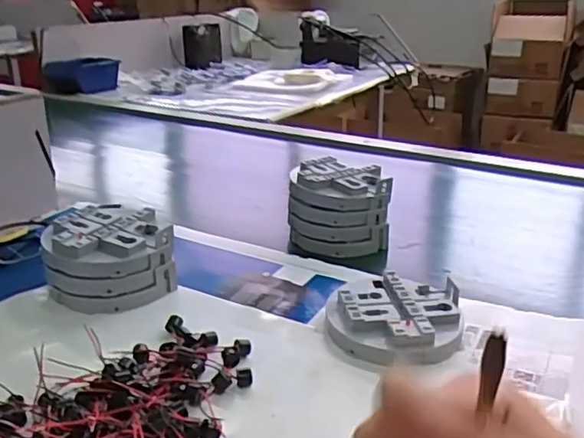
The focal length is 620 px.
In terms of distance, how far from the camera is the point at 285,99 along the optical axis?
1254 mm

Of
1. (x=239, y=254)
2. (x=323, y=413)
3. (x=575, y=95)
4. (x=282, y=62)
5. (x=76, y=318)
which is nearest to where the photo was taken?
(x=323, y=413)

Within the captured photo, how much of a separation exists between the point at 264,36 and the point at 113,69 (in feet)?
1.883

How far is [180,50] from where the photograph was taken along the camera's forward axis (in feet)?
5.347

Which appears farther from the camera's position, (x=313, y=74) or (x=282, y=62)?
(x=282, y=62)

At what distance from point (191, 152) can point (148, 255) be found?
1478 millimetres

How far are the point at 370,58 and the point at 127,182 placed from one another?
92.5 cm

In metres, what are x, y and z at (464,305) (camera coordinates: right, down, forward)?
(0.140, 0.071, 0.503)

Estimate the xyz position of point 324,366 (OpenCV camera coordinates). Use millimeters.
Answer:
(23, 103, 431)

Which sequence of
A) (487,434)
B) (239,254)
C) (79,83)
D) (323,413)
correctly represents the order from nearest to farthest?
(487,434) → (323,413) → (239,254) → (79,83)

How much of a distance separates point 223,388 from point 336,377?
77 mm

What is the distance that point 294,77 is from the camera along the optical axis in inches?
54.27

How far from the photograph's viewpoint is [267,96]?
1.291 m

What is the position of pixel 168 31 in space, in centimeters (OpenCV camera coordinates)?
(-32.4, -49.6, 162.5)

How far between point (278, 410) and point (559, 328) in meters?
0.234

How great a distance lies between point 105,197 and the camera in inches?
82.03

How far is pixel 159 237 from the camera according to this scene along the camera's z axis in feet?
1.664

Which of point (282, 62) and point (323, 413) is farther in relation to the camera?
point (282, 62)

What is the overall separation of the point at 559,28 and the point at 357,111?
86.8 cm

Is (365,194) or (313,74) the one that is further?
(313,74)

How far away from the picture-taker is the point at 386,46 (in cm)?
163.2

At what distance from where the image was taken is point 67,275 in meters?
0.485

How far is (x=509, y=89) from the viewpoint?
242.1cm
